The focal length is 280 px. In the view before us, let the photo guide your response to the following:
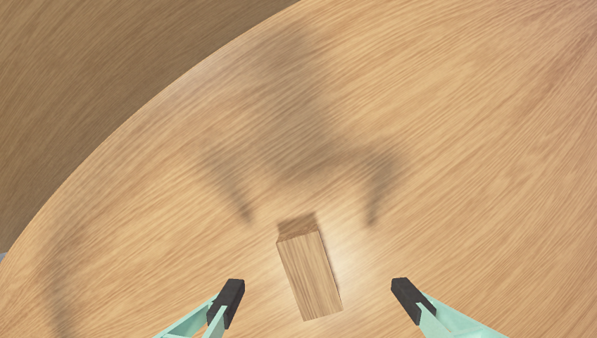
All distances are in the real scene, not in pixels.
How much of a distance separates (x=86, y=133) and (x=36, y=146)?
6.66 inches

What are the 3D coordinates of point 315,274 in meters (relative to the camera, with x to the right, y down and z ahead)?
(0.011, 0.068, 0.176)

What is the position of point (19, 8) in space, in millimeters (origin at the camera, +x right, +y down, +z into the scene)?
(-431, -249, 234)

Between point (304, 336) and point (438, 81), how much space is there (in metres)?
0.23

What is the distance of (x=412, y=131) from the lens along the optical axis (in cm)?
19.9

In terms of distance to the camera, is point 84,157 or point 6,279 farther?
point 84,157

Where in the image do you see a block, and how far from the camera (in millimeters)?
(309, 272), 176 millimeters

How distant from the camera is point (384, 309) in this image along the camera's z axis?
0.652ft

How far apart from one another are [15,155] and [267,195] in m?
0.78

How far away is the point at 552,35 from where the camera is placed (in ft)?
0.64

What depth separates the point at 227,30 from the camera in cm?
71.9

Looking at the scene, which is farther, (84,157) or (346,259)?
(84,157)

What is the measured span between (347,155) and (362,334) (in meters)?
0.14

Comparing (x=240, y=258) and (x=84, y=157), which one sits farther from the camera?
(x=84, y=157)

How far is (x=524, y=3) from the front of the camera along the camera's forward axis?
0.20 meters

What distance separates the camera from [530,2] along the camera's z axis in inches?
7.70

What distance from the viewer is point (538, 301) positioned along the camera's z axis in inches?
7.63

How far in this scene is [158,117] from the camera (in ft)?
0.67
